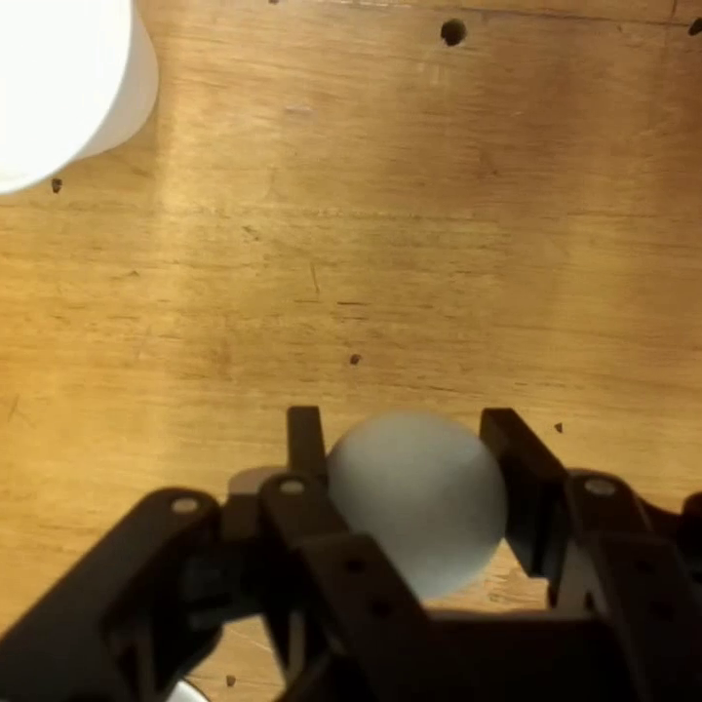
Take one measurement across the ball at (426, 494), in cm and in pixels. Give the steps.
Actual size: about 3.8 cm
Edges: (358, 424), (490, 560)
Size in pixels = sqrt((490 - 358)^2 + (560 - 424)^2) = 190 px
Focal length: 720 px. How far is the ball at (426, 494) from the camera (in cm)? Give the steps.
Distance from the camera = focal length * actual size / size in pixels = 720 * 3.8 / 190 = 14.4 cm
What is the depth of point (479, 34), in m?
0.273
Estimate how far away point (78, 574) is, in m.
0.101
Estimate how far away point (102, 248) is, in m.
0.301
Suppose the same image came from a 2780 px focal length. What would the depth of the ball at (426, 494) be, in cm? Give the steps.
Distance from the camera = focal length * actual size / size in pixels = 2780 * 3.8 / 190 = 55.6 cm
